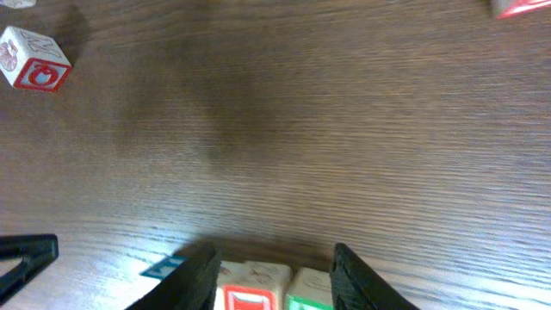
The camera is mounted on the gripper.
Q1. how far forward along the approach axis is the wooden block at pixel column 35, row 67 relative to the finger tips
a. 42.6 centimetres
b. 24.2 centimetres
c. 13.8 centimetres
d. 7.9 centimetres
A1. c.

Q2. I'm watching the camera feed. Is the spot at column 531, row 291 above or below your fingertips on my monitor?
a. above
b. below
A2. b.

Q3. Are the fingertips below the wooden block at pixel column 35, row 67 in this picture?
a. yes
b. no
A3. a.

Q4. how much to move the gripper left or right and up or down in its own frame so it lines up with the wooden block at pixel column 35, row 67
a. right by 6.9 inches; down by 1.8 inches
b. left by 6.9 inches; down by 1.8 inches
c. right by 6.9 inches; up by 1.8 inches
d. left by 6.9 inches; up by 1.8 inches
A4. d.

